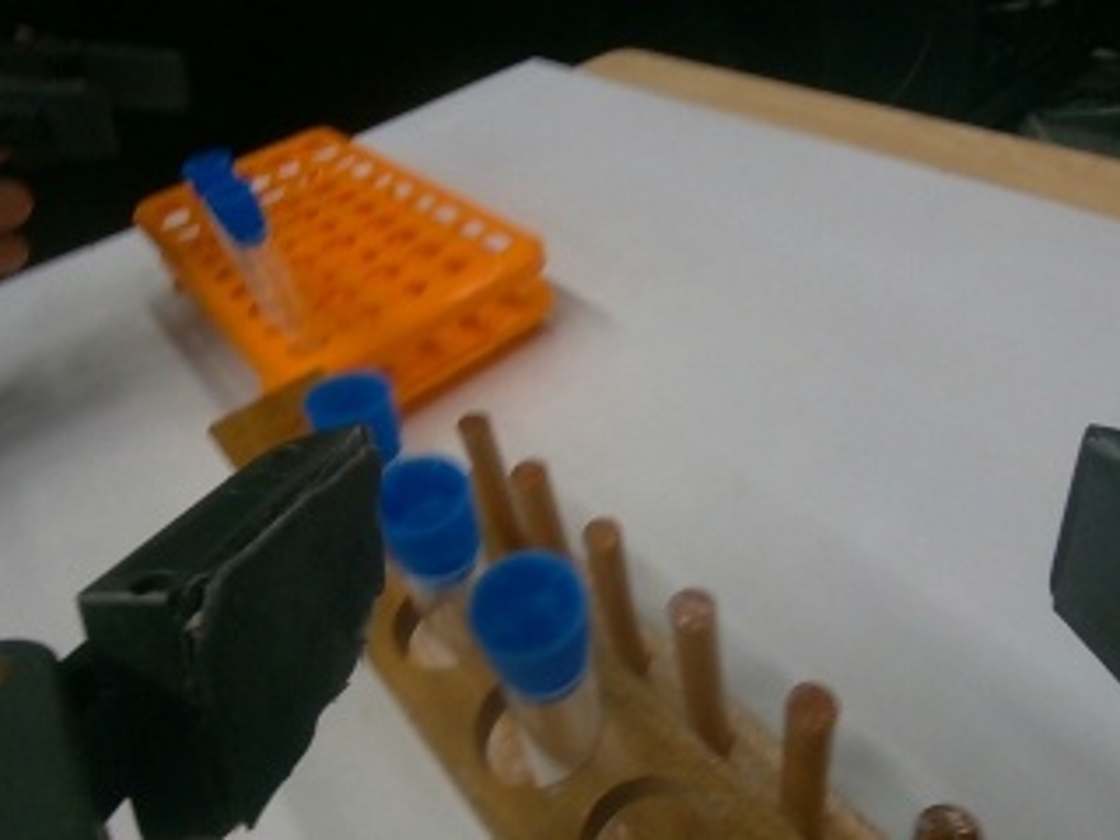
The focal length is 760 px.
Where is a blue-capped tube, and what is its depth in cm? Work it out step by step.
Location: (530, 603)
Opposite edges: (502, 681), (588, 644)
Size in pixels = √((588 - 502)² + (681 - 644)²) = 94 px
Physical size ≈ 1.3 cm
Depth = focal length · physical size / size in pixels = 760 · 1.3 / 94 = 10.5 cm
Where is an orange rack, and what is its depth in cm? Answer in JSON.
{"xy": [414, 271], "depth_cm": 33.1}
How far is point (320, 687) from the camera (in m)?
0.074
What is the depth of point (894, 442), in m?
0.282
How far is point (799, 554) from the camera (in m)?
0.253
